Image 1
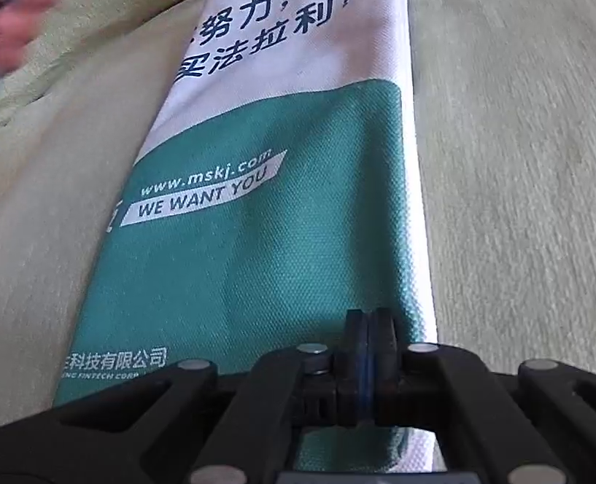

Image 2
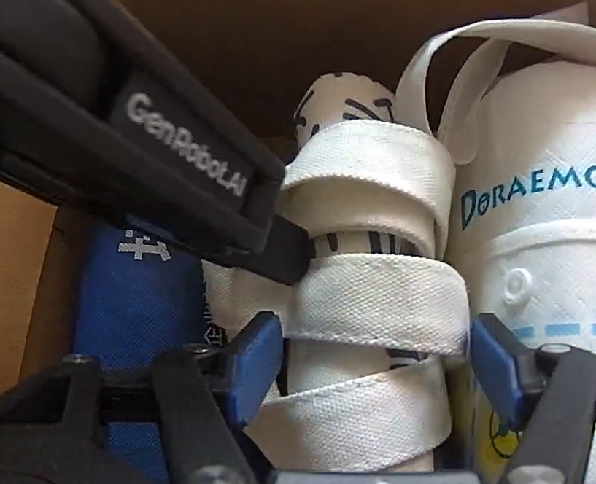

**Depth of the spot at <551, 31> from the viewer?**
153 mm.

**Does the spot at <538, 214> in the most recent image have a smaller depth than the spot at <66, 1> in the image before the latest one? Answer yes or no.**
Yes.

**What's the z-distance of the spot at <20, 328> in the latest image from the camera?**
201 mm.

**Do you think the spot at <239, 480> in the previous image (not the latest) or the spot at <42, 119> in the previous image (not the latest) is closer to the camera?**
The spot at <239, 480> in the previous image (not the latest).

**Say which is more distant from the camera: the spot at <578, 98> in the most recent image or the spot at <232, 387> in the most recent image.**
The spot at <578, 98> in the most recent image.

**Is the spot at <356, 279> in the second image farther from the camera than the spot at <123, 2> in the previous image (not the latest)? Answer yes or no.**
No.

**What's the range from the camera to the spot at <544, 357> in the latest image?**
82 mm.

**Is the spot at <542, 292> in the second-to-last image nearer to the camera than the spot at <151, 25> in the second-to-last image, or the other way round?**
The spot at <542, 292> in the second-to-last image.

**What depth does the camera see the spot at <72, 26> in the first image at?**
655 mm.

